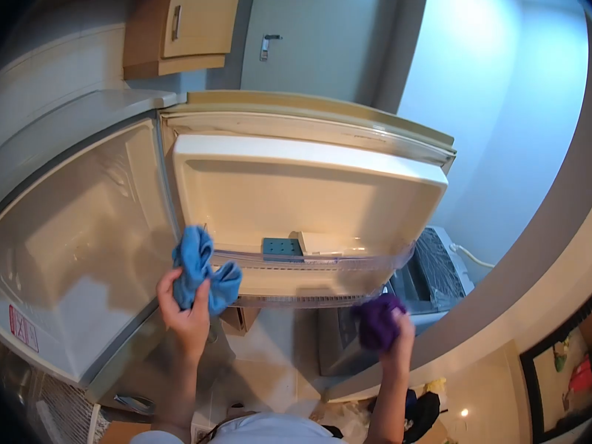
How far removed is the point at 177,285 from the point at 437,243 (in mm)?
980

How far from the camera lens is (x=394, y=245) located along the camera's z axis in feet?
1.496

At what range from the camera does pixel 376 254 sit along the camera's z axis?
1.600 feet

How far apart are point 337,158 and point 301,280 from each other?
333 mm

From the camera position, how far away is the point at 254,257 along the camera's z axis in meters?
0.402

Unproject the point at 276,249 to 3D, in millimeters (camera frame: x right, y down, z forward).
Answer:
(-37, 51, 417)

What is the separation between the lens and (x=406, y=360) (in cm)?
30.7

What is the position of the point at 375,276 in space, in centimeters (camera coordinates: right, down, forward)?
(21.2, 14.7, 56.8)

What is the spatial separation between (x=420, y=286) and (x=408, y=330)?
483 mm

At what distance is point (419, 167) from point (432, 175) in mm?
27

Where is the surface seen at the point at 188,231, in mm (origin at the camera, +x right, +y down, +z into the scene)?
(-138, 13, 267)

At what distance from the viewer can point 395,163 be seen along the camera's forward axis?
32.7 centimetres

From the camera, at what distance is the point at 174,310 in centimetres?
24.4

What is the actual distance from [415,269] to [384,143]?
0.639 metres

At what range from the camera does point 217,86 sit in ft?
3.247

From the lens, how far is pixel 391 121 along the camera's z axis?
334 mm

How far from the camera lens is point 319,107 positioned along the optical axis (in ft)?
1.013
